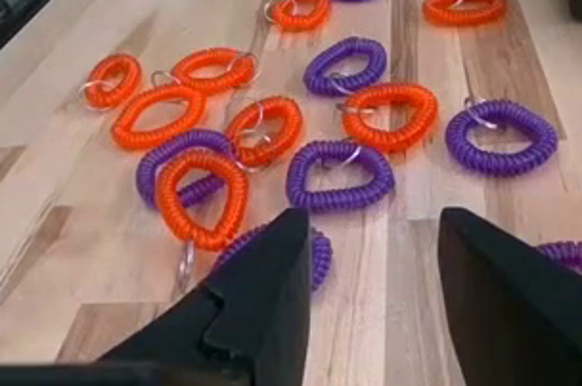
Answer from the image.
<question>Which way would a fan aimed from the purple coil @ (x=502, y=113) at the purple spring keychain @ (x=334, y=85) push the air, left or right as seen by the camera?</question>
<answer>left</answer>
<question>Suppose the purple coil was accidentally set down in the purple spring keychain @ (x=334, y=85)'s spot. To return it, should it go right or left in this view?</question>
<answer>right</answer>
